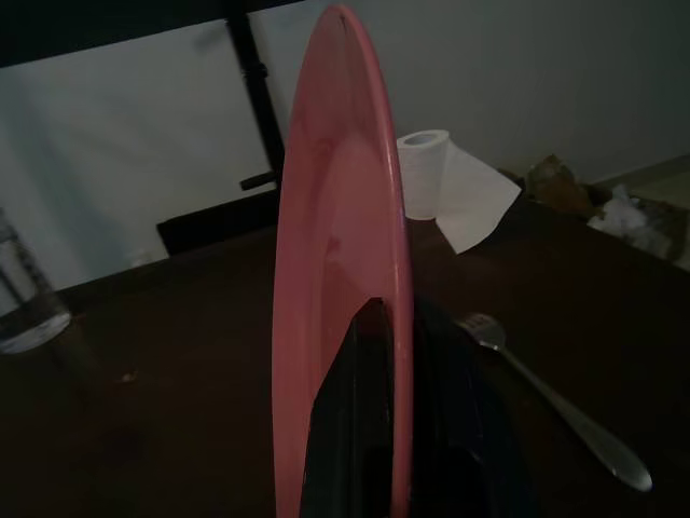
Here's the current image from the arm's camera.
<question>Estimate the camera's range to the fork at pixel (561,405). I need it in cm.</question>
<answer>Maybe 24.2 centimetres.</answer>
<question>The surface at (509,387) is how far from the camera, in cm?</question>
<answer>Looks like 26.2 centimetres.</answer>
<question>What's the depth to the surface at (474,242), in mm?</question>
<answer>Roughly 424 millimetres from the viewpoint.</answer>
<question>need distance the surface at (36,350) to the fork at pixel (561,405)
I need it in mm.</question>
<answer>Best guess: 475 millimetres.</answer>
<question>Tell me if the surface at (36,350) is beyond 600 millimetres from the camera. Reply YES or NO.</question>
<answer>NO.</answer>
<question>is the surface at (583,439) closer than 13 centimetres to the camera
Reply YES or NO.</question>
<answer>NO.</answer>
